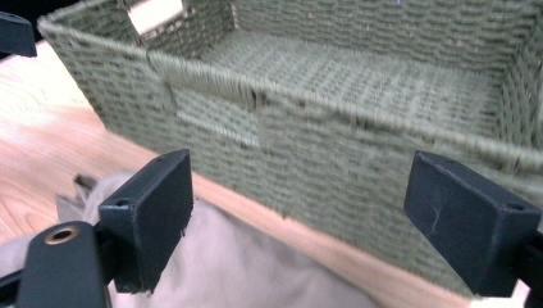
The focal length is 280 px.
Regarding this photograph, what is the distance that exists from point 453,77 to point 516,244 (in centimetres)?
31.4

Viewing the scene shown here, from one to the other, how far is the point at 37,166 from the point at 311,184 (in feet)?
0.992

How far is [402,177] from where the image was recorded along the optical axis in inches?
5.25

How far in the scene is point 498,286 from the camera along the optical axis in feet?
0.215

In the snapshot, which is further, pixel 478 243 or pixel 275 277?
pixel 275 277

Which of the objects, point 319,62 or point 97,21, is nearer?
point 97,21

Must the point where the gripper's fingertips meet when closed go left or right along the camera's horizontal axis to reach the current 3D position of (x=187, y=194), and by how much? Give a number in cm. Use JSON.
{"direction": "left", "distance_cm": 3.6}

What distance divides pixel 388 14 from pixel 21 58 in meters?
0.598

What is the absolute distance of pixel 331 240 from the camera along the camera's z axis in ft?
0.682

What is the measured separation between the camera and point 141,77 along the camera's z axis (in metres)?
0.205

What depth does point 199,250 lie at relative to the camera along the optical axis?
0.690 ft

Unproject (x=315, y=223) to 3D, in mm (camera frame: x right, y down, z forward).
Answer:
(33, 52, 207)

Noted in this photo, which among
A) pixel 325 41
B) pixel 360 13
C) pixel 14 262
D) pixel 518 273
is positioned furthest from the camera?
pixel 325 41

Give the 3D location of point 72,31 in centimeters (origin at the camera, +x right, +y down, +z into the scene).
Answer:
(-15.9, -9.7, 22.0)

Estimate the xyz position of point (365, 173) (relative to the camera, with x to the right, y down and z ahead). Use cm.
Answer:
(4.9, 1.1, 14.5)

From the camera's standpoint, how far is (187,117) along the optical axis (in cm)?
20.9

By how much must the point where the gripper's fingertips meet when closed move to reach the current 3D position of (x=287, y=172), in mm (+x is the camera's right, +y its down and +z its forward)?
(2, 6, 70)

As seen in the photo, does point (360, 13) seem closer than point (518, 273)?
No

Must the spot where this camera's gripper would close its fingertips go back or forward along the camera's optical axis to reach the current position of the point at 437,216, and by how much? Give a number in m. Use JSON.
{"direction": "back", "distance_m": 0.032}

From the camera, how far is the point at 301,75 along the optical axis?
35.1 cm

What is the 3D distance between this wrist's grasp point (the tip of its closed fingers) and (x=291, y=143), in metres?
0.050

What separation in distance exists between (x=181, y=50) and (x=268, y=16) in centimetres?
13.5

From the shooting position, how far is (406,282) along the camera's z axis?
184 mm

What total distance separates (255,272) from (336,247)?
61mm

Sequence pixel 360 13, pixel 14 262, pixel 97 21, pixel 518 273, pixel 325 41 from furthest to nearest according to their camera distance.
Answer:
pixel 325 41
pixel 360 13
pixel 97 21
pixel 14 262
pixel 518 273

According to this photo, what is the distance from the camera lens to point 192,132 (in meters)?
0.217

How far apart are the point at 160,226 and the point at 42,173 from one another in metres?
0.299
